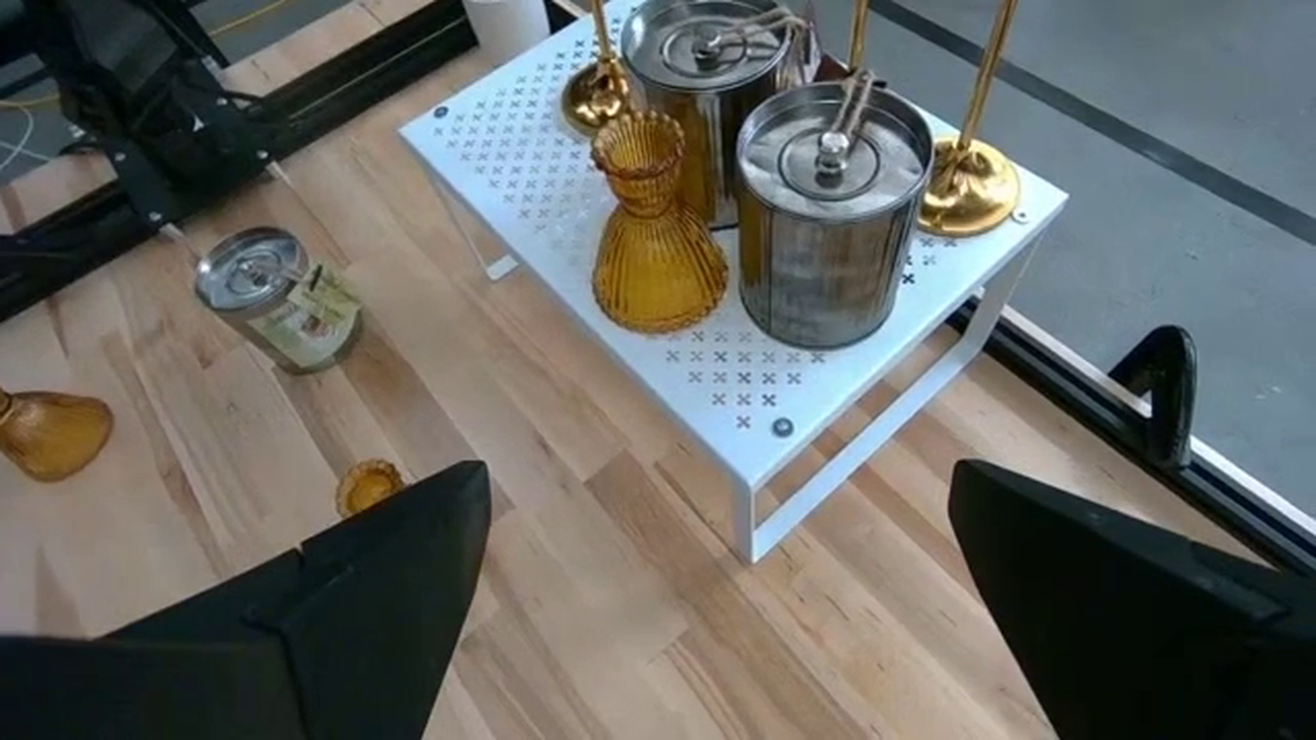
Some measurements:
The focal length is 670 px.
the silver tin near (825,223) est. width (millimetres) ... 66
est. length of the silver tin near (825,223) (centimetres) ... 11
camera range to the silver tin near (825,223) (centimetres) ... 24
